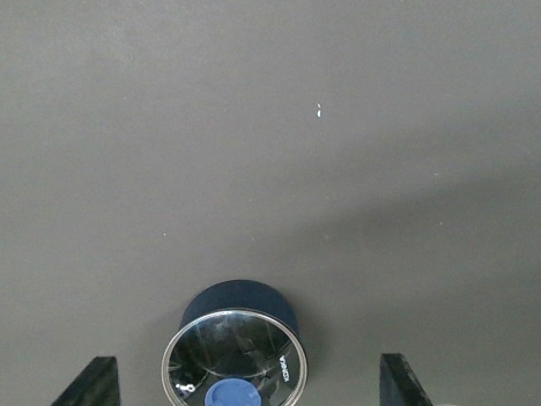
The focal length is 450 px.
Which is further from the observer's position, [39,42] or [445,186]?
[445,186]

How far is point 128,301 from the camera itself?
58.1 centimetres

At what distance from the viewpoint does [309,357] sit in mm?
613

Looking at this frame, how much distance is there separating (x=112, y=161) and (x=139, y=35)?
0.14 metres

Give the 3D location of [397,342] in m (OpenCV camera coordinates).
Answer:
(0.175, 0.193, 0.610)

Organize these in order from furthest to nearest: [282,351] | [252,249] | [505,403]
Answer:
1. [505,403]
2. [252,249]
3. [282,351]

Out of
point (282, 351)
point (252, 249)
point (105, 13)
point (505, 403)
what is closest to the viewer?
point (105, 13)

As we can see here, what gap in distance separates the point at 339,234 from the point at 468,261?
17.7 centimetres

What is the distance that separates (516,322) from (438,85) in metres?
0.35

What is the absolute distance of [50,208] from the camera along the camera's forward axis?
542mm

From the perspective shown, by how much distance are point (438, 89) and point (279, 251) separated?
0.886 ft

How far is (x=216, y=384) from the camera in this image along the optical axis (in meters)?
0.47

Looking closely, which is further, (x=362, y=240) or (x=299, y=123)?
(x=362, y=240)

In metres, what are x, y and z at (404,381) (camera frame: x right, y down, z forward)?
(0.038, 0.051, 0.126)

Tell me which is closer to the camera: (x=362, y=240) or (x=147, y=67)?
(x=147, y=67)

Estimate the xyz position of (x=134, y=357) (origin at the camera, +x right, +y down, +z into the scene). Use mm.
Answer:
(-185, 211, 606)

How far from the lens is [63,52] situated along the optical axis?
1.614ft

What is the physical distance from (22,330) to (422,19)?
625 mm

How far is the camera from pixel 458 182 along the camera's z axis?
21.50 inches

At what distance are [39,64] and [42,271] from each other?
251 millimetres

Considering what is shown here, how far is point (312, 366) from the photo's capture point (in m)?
0.62

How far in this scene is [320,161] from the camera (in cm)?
53.4

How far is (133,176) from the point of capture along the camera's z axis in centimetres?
53.4
